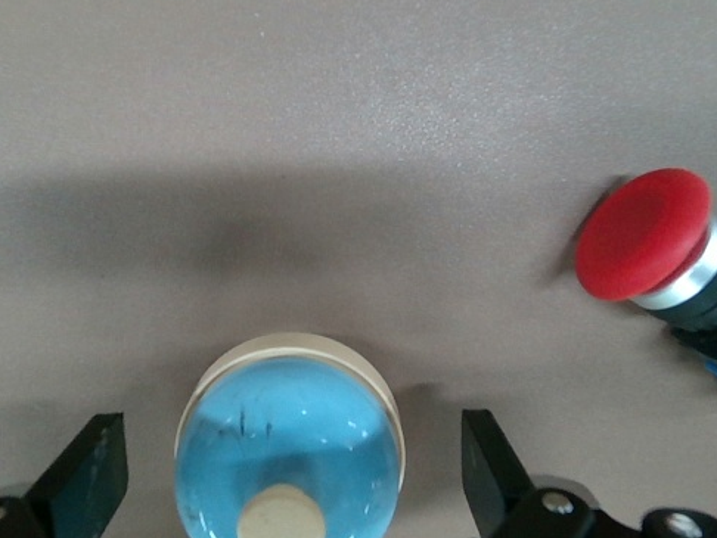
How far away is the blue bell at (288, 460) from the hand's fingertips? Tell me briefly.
3.1 cm.
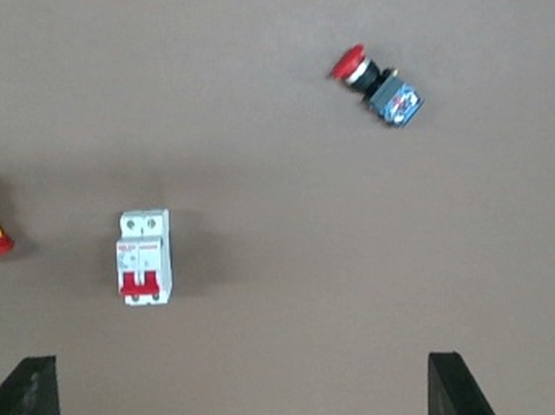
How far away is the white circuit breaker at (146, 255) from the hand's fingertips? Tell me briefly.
36.9 cm.
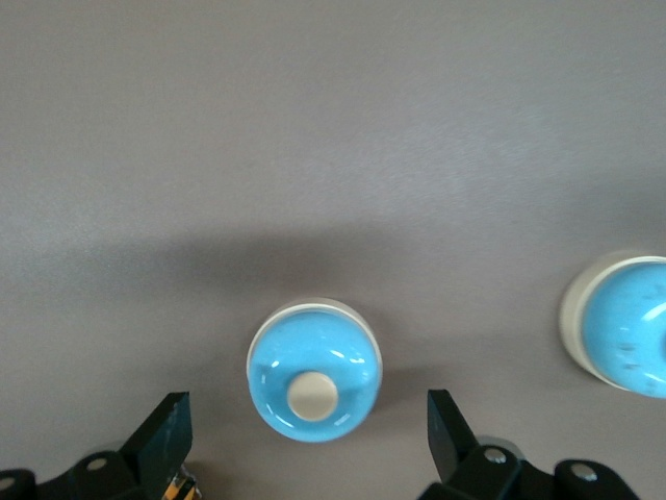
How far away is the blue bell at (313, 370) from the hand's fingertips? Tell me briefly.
1.2 cm.
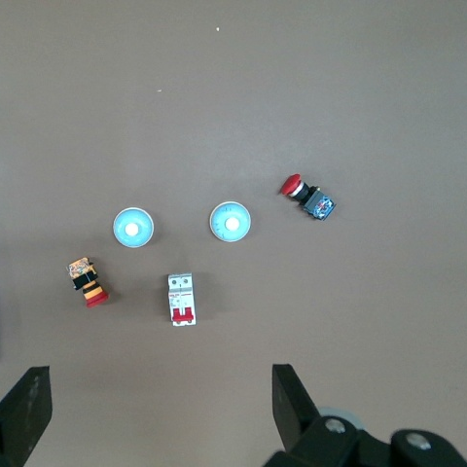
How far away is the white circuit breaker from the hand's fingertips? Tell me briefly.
40.1 cm.
